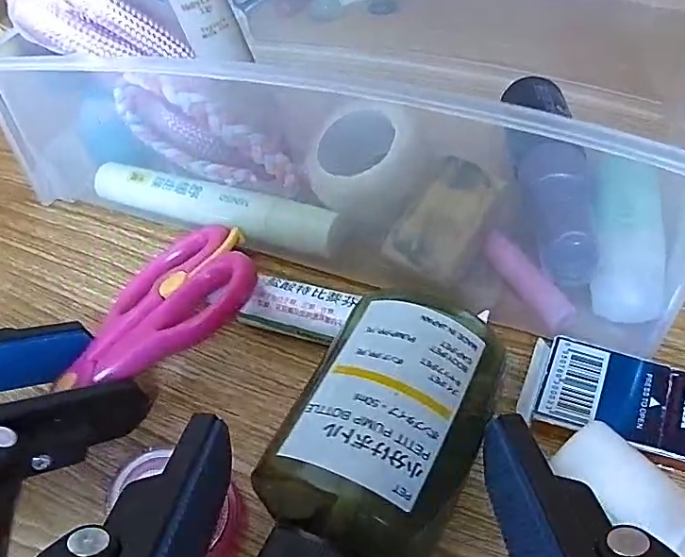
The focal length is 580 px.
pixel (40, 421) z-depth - 5 in
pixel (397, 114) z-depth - 5 in
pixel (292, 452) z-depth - 4 in
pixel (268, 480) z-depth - 4 in
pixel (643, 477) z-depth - 4 in
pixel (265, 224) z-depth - 7 in
